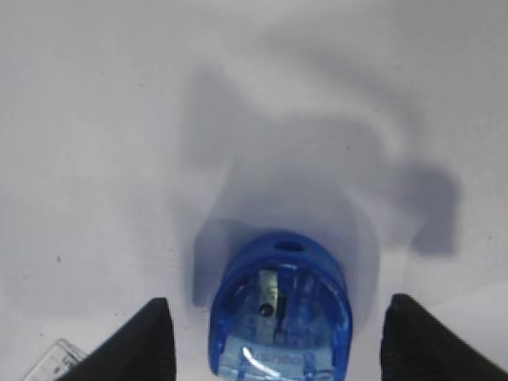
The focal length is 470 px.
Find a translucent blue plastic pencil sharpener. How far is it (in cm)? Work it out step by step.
Location: (280, 324)
Edges: (212, 304), (351, 317)
Apparent size = sqrt((351 - 212)^2 + (317 - 304)^2) = 140 px
Physical size ≈ 3.5 cm
Distance = focal length * physical size / apparent size = 470 * 3.5 / 140 = 11.8 cm
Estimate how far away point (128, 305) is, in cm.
13.7
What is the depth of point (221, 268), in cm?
13.2
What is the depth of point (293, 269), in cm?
11.4
